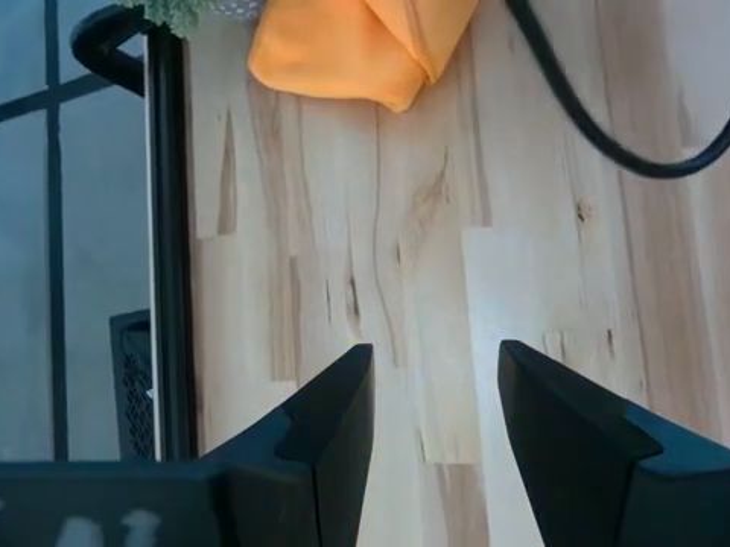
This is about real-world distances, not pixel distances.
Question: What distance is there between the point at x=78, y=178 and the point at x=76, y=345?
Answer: ~57.1cm

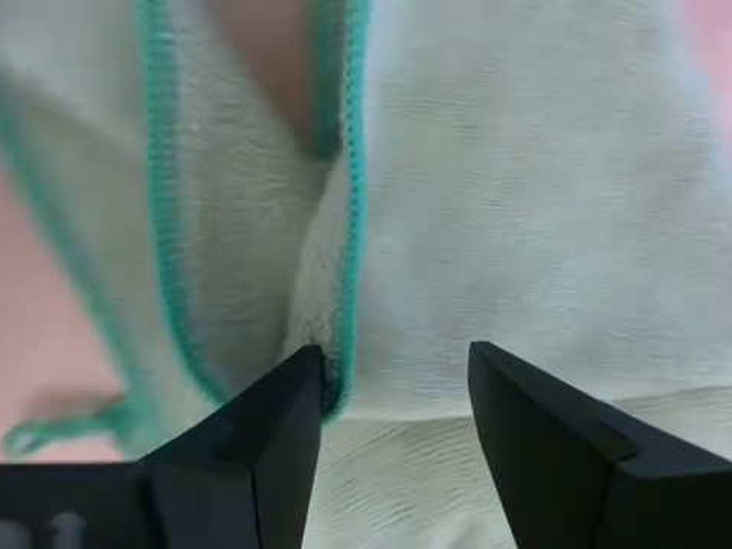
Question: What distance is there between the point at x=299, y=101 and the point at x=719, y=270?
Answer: ~12.7cm

